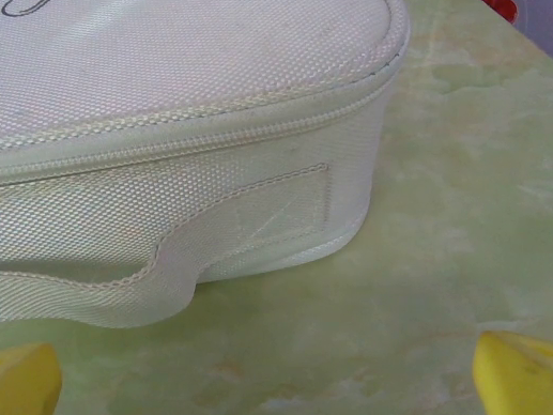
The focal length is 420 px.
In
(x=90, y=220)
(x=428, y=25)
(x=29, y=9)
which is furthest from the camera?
(x=428, y=25)

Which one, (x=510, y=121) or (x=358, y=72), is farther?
(x=510, y=121)

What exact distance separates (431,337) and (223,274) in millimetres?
82

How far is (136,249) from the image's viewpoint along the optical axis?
142mm

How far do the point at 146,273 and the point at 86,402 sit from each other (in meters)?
0.06

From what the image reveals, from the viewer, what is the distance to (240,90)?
106 mm

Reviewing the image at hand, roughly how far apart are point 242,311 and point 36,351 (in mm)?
90

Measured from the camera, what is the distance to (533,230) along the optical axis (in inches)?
7.32

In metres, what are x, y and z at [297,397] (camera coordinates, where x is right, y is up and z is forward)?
(0.007, -0.066, 0.147)

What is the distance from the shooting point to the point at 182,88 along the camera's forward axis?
106 mm

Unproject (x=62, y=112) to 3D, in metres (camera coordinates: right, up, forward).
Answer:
(-0.056, 0.025, 0.104)

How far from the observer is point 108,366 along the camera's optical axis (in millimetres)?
154

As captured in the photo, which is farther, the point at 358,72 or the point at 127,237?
the point at 127,237

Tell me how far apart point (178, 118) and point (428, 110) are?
0.17 meters

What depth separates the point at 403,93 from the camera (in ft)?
0.81

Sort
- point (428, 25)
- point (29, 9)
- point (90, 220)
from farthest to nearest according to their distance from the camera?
point (428, 25) > point (29, 9) > point (90, 220)

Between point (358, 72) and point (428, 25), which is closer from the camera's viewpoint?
point (358, 72)

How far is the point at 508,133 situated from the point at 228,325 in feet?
0.58

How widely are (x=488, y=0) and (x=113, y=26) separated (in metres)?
0.39

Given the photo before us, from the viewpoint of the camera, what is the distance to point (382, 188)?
20.4 cm

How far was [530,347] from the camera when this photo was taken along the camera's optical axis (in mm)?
84

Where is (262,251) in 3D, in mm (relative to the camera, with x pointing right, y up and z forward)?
(-6, -17, 160)

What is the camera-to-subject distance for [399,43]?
0.383ft
